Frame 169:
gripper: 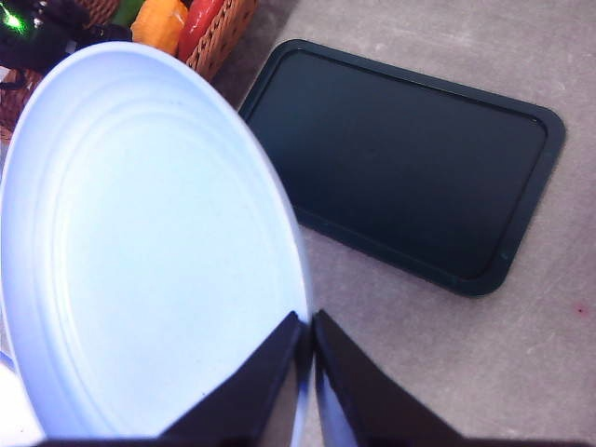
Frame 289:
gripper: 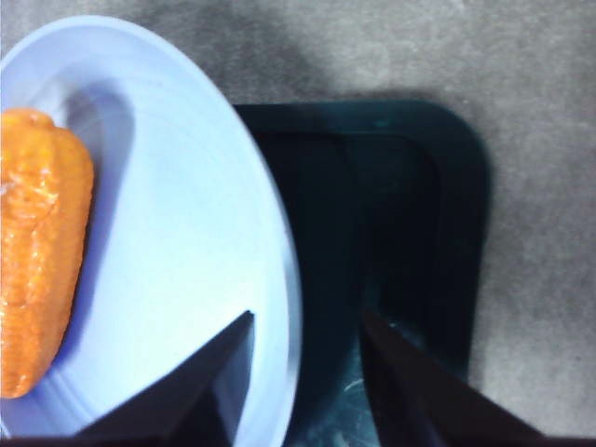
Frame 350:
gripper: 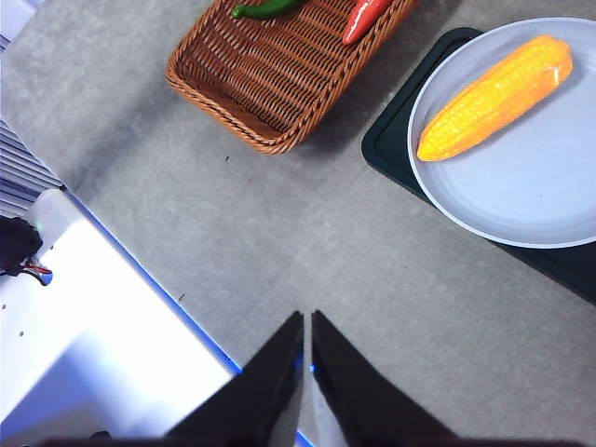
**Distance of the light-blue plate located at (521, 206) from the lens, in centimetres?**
34.0 centimetres

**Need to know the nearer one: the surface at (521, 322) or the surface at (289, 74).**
the surface at (521, 322)

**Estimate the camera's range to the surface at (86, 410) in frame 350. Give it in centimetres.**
42.4 centimetres

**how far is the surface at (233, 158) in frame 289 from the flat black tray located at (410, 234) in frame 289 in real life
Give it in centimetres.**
6.7 centimetres

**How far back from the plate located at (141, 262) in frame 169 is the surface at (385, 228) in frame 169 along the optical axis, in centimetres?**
16.4 centimetres

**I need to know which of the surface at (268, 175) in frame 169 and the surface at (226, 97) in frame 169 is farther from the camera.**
the surface at (226, 97) in frame 169

